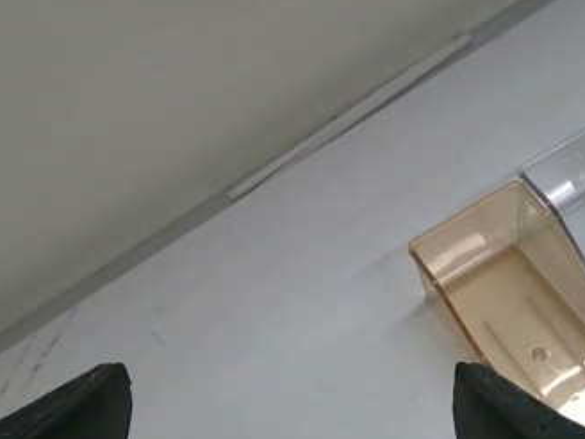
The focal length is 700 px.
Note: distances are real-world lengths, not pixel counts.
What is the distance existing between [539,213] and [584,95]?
6.14 inches

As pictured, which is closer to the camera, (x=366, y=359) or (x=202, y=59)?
(x=366, y=359)

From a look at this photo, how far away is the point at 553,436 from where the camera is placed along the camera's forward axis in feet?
0.310

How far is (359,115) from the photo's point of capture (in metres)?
0.579

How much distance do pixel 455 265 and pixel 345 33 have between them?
19.9 centimetres

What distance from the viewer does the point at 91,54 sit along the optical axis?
44.6cm

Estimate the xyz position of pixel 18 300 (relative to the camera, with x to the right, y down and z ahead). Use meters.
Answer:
(-0.218, 0.065, 0.557)

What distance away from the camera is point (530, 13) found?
0.592 m

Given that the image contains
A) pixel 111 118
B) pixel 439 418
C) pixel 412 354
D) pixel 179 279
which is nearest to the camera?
pixel 439 418

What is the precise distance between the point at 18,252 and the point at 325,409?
258 millimetres

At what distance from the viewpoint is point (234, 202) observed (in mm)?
567

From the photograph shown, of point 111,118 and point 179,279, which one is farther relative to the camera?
point 179,279

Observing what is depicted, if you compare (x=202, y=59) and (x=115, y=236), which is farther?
(x=115, y=236)

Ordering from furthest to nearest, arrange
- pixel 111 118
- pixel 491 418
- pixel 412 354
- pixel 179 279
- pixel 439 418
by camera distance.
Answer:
pixel 179 279
pixel 111 118
pixel 412 354
pixel 439 418
pixel 491 418

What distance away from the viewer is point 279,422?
17.61 inches

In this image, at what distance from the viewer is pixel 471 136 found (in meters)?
0.534

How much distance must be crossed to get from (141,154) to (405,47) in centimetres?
23.2

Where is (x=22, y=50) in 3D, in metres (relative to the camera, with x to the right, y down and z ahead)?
(-0.156, -0.097, 0.421)

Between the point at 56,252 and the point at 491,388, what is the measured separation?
1.565ft

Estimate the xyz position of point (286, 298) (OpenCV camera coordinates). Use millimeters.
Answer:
(-4, 57, 498)

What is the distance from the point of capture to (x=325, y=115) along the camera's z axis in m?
0.591

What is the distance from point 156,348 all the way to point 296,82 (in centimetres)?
22.8

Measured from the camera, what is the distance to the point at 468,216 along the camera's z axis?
0.427m
